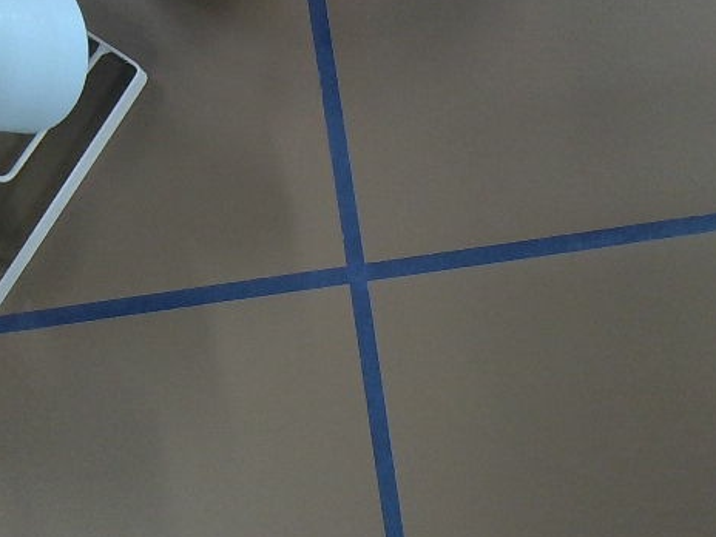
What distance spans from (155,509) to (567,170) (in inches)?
11.41

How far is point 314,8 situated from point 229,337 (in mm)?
186

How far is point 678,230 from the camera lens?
1.284 feet

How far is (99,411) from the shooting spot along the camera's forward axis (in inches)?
15.27

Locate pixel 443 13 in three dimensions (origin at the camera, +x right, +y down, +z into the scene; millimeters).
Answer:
(47, -140, 396)

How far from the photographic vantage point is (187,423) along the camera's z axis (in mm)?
388

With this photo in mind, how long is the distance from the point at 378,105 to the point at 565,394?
0.611ft

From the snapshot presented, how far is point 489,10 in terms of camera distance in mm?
396

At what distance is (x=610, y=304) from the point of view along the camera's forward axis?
1.279 ft

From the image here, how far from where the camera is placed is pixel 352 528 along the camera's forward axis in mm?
386

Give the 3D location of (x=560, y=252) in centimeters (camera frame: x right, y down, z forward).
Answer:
(11.0, -0.9, 39.1)

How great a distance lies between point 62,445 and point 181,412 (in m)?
0.07

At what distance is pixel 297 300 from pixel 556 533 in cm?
18.7

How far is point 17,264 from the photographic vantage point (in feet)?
1.26

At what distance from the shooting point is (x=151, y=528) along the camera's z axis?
38.6cm

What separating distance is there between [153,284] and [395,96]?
16.8 centimetres

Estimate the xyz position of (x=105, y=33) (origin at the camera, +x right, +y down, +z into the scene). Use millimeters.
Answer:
(-139, -130, 396)

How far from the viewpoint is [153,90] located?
39.5cm
